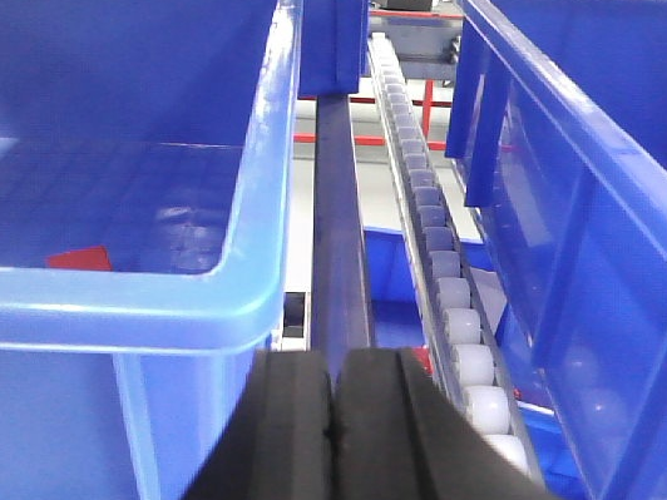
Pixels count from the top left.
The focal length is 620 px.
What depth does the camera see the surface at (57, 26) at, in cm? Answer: ~55.9 centimeters
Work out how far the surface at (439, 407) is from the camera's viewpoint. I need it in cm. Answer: ~9.3 centimeters
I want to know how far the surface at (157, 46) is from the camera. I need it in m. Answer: ~0.572 meters
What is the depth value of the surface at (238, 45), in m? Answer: ~0.573 meters
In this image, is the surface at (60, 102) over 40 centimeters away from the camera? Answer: yep
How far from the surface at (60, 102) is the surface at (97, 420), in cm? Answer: ~48.0 centimeters
